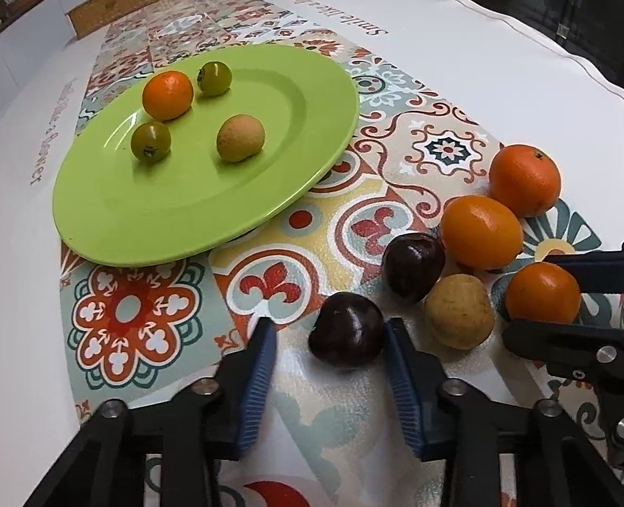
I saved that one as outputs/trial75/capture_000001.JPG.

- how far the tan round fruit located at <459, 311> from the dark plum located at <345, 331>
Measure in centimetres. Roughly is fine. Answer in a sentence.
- As the crow flies, the tan round fruit located at <459, 311> to the dark plum located at <345, 331> is 4 centimeters.
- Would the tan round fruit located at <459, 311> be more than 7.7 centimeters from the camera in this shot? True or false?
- true
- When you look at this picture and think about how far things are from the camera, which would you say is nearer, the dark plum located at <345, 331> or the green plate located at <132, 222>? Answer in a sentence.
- Out of the dark plum located at <345, 331> and the green plate located at <132, 222>, closest to the camera is the dark plum.
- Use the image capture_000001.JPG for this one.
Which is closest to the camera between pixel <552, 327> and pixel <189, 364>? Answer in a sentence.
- Of pixel <552, 327> and pixel <189, 364>, the one in front from the camera's view is pixel <552, 327>.
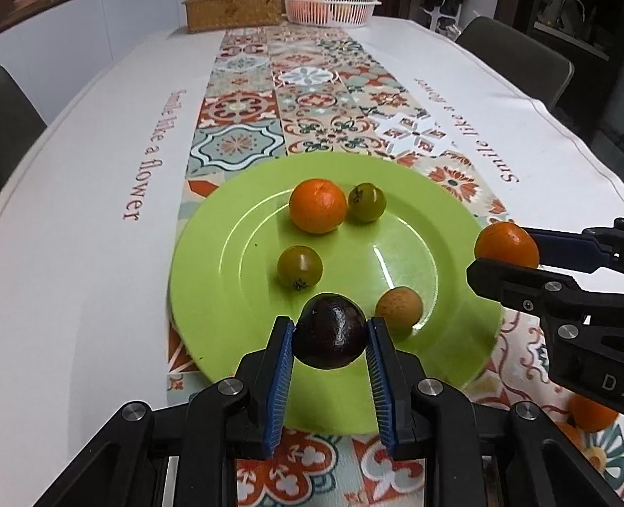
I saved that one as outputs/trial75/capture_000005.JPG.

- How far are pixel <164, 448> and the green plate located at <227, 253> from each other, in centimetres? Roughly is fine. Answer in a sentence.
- The straight-line distance between pixel <164, 448> and the green plate located at <227, 253> is 16 centimeters.
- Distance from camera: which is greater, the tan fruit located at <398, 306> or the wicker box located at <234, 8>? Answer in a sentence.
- From the camera's viewpoint, the farther of the tan fruit located at <398, 306> and the wicker box located at <234, 8> is the wicker box.
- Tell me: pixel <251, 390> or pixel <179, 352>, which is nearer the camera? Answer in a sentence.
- Weighing pixel <251, 390> against pixel <179, 352> for camera distance, the nearer is pixel <251, 390>.
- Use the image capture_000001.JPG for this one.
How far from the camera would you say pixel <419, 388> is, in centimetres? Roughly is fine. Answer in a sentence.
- By my estimate, pixel <419, 388> is 8 centimeters from the camera.
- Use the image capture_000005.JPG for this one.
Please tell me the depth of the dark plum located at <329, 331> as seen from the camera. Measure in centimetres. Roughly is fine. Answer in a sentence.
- The dark plum located at <329, 331> has a depth from the camera of 11 centimeters.
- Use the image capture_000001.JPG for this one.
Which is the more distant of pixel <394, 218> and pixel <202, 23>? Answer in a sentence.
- Checking pixel <394, 218> against pixel <202, 23>, the farther from the camera turns out to be pixel <202, 23>.
